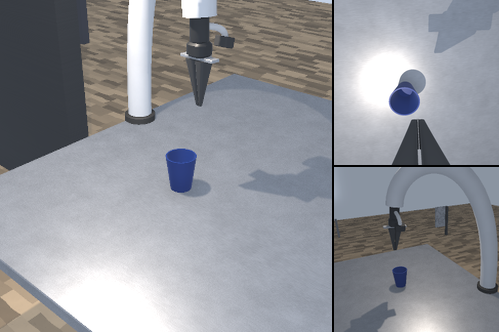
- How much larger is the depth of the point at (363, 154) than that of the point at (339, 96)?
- about 65 mm
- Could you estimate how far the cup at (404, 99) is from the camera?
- about 311 mm
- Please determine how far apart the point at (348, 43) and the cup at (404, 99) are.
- about 207 mm
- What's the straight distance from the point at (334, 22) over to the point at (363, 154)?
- about 414 mm
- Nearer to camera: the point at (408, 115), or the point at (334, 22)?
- the point at (334, 22)
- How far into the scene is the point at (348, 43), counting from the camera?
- about 277 mm
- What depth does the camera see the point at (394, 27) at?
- about 276 mm
